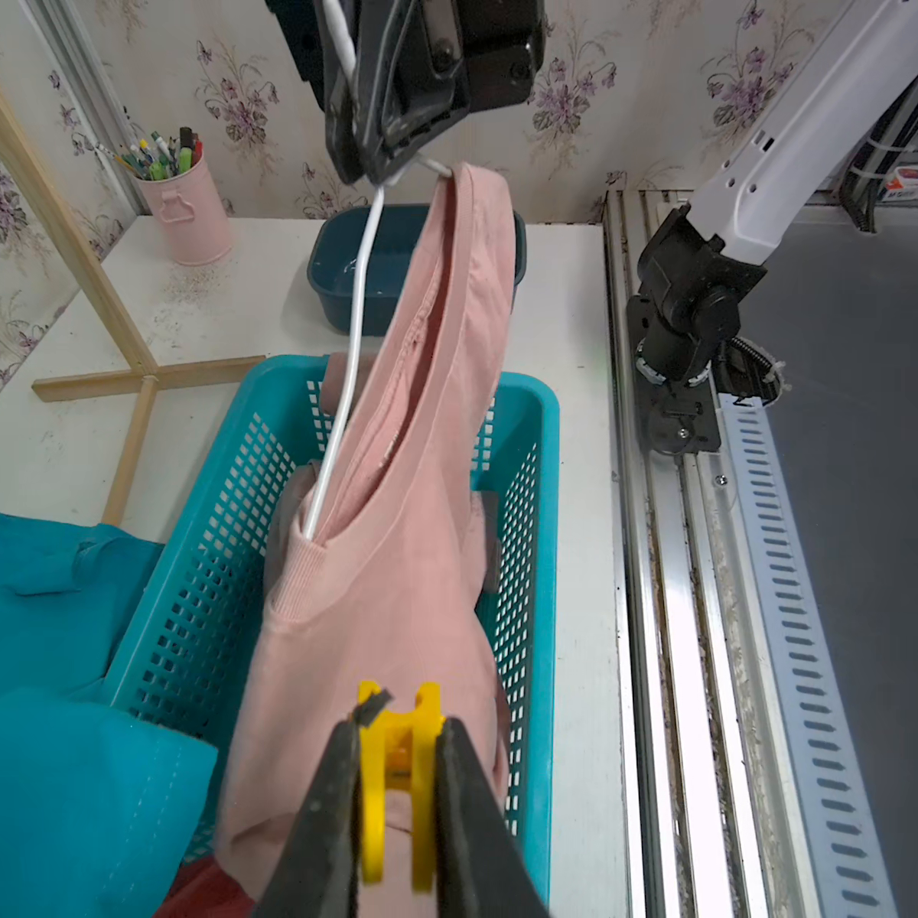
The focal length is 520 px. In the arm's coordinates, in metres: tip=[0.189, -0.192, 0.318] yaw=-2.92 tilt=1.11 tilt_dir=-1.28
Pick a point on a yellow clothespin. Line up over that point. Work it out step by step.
Yellow clothespin: at (371, 794)
Where the gripper would land: (406, 749)
Offset right in the image ≈ -0.006 m
Offset up in the image ≈ -0.007 m
Image right, in the arm's axes = (cos(yaw), sin(yaw)) = (cos(-2.92), sin(-2.92)) = (-0.976, -0.220)
Image up, in the arm's axes = (-sin(yaw), cos(yaw)) = (0.220, -0.976)
Move = offset right × image right + offset up × image up = -0.006 × (-0.976, -0.220) + (-0.007) × (0.220, -0.976) = (0.004, 0.008) m
Target = tip + move = (0.189, -0.192) + (0.004, 0.008) = (0.193, -0.184) m
Length of the move = √(0.004² + 0.008²) = 0.009 m
Lined up before moving (within 0.02 m)? 0.009 < 0.02, so yes
